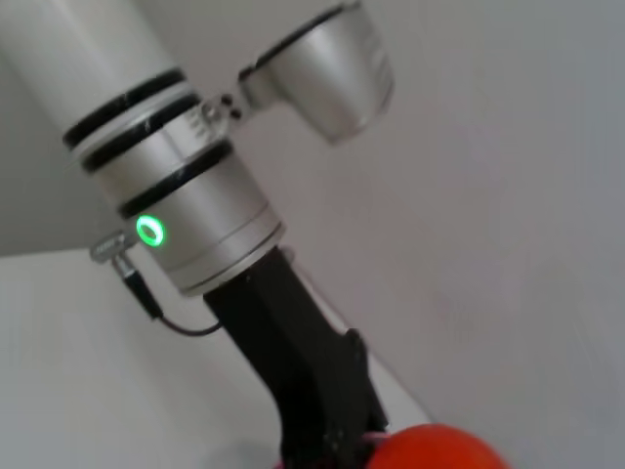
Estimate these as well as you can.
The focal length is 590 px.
Work out how far the surface at (7, 270) is from the camera's viewpoint. [meters] Just the number.

0.633

Work out how far the surface at (141, 382) is from the camera's viewpoint. [meters] Just the number.

0.522

Work out how far the surface at (179, 434) is from the camera's viewpoint. [meters] Just the number.

0.480

Work out how far the surface at (167, 399) is from the camera's viewpoint. [meters] Just the number.

0.510

Work out how far the surface at (121, 452) is from the camera's viewpoint. [meters] Just the number.

0.456

